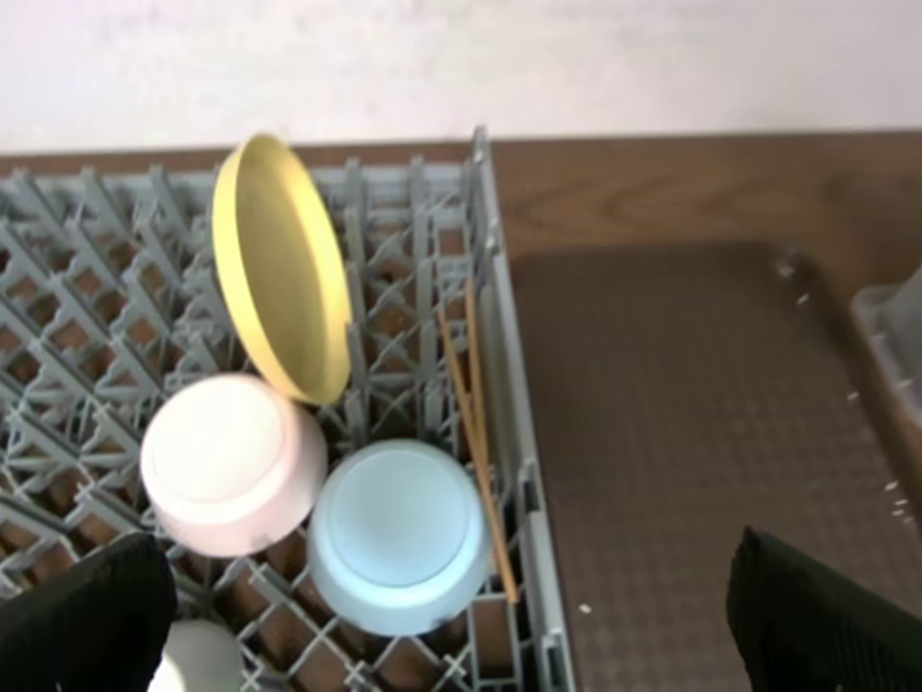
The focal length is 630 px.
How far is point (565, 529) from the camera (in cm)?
45.1
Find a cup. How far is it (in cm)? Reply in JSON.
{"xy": [233, 444], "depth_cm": 38.2}
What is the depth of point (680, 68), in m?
0.601
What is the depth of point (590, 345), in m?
0.529
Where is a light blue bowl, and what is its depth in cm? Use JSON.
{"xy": [400, 558], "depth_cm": 34.9}
